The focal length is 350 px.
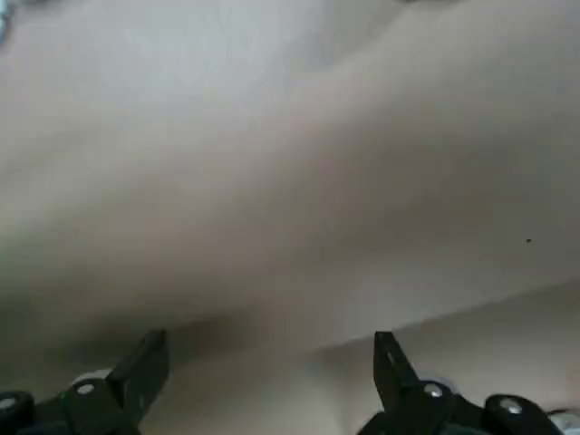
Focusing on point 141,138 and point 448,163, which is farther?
point 141,138

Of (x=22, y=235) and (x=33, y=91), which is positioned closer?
(x=33, y=91)

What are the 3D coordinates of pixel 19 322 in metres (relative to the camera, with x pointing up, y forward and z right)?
(-0.118, 0.414, -0.323)

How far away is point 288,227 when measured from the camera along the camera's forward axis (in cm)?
32.1

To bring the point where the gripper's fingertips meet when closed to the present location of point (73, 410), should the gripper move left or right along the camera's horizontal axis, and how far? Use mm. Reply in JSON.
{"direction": "left", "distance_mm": 47}

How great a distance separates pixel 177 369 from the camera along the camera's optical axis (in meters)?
0.410

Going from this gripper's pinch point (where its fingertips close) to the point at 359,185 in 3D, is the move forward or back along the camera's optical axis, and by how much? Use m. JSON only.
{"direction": "forward", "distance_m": 0.142}

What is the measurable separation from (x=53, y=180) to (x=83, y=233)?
0.189 ft

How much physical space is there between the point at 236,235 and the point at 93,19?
0.685 ft

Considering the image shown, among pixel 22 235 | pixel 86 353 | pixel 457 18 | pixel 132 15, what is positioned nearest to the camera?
pixel 457 18

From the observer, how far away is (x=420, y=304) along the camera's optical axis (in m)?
0.335

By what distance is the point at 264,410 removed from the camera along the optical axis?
1.367 ft

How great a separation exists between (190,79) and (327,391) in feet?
1.139

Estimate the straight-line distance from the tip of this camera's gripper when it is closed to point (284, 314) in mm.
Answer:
208

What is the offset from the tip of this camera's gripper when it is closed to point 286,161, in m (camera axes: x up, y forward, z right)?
(0.102, 0.142, 0.004)

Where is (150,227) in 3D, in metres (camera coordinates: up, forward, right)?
(-0.004, 0.340, -0.136)

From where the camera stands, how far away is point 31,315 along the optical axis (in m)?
0.408

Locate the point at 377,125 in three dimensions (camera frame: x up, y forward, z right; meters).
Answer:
(0.077, 0.278, 0.068)

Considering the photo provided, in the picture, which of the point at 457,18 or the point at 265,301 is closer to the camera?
the point at 457,18

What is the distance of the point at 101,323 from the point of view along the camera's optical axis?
398mm

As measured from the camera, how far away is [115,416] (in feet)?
0.268

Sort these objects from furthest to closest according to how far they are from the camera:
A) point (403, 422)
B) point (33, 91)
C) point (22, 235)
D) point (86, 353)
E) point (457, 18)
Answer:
point (86, 353) → point (22, 235) → point (33, 91) → point (457, 18) → point (403, 422)

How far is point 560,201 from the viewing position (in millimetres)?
282

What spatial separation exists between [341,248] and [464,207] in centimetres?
11.0

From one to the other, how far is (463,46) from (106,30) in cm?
27.2

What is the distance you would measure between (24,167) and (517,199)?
0.443 meters

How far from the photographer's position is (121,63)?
28.4cm
